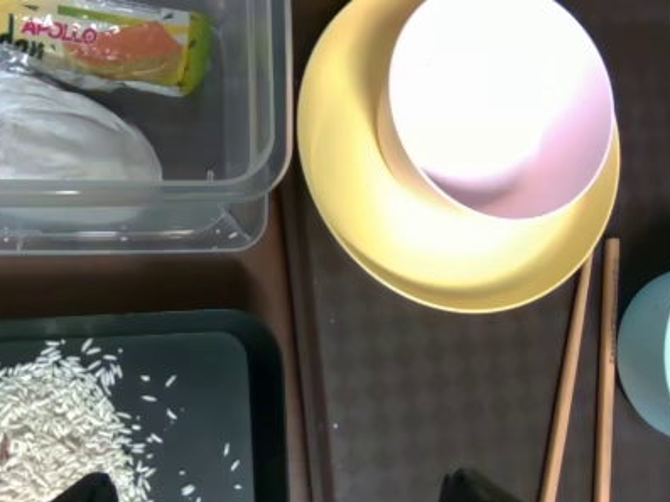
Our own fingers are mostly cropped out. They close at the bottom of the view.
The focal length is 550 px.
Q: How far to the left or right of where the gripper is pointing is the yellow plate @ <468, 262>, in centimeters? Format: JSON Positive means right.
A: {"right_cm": 10.8}
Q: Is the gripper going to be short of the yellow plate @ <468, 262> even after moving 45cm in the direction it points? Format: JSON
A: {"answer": false}
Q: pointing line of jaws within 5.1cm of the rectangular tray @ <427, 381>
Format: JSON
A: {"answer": false}
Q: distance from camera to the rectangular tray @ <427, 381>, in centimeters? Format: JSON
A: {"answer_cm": 29.9}
